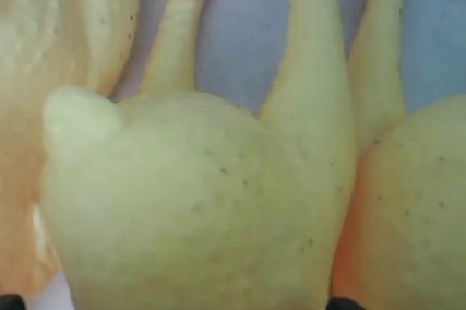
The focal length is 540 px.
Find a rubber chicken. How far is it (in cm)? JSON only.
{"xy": [192, 210], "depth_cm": 11.7}
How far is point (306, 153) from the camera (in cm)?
13.7
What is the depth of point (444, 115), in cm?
13.6
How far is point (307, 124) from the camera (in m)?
0.142
